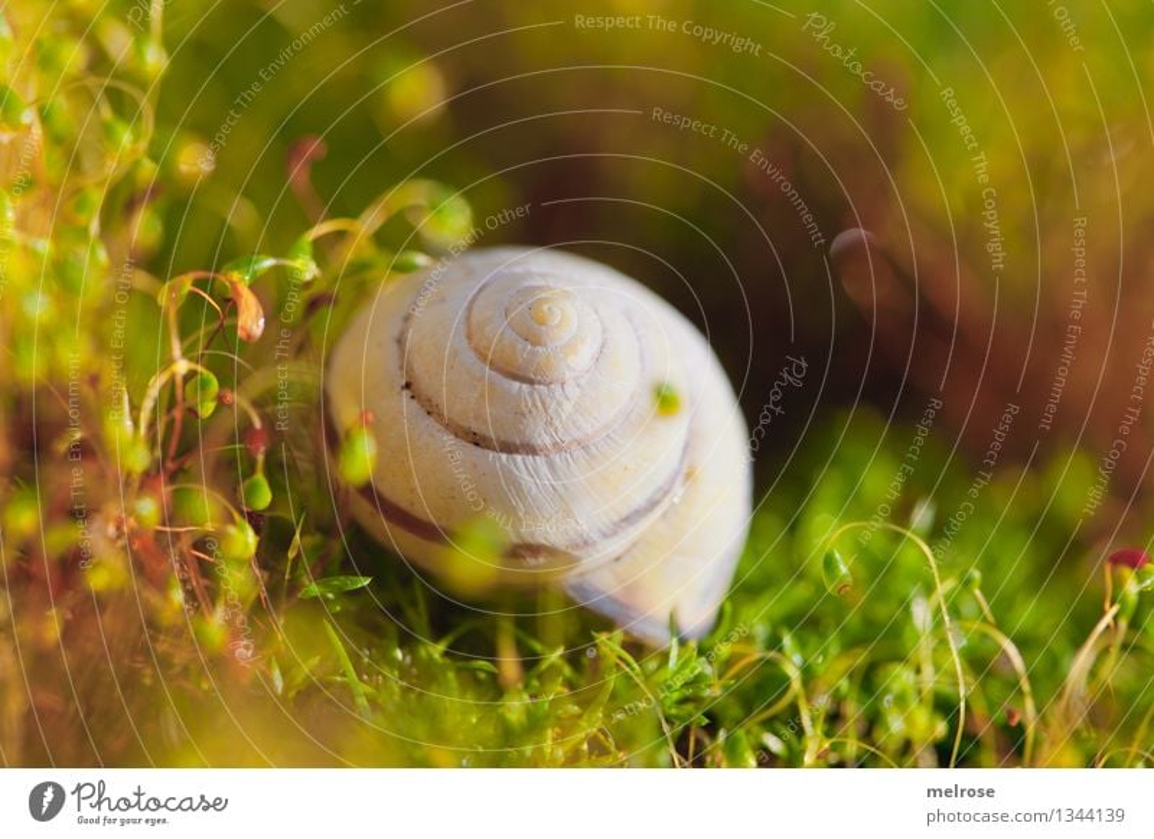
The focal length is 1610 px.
Pixel x=400, y=175 is at a depth of 3.1 in.
The distance from the camera to the white snail shell at x=551, y=433 is 2.7 in.
In camera coordinates, pixel x=253, y=107 has a depth of 3.1 in.
The distance from the camera to the tiny green leaf at x=333, y=587 is 2.8 in.
The camera sees pixel x=545, y=186 at a depth of 3.2 in.
From the lens, pixel x=1019, y=5 is about 3.1 in away.
